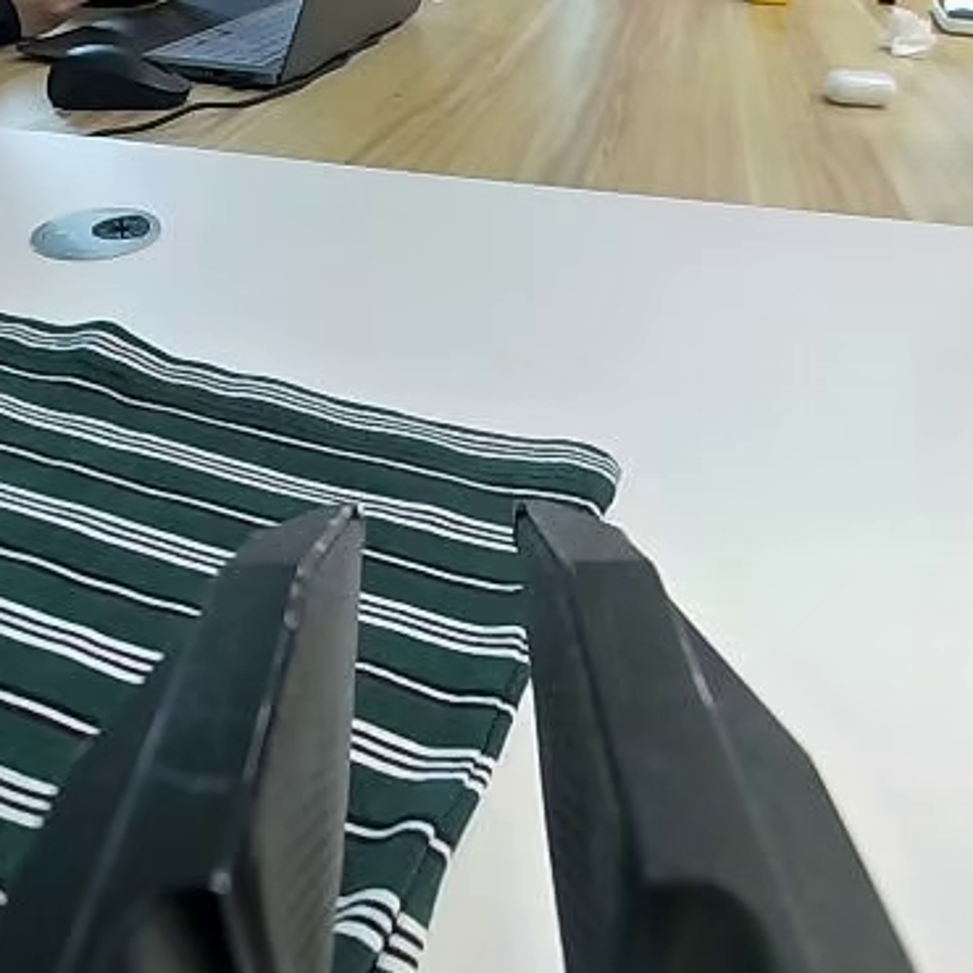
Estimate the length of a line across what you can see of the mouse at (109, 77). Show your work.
Real size ≈ 9.0 cm
Edges: (48, 77), (182, 77)
Size in pixels = 182 − 48 = 134 px
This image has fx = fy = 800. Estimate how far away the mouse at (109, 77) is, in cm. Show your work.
Distance = focal length × real size / size in pixels = 800 × 9.0 / 134 = 53.7 cm
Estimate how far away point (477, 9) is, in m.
0.838
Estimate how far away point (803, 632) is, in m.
0.210
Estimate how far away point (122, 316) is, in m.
0.325
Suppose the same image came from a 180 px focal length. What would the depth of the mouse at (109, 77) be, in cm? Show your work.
Distance = focal length × real size / size in pixels = 180 × 9.0 / 134 = 12.1 cm
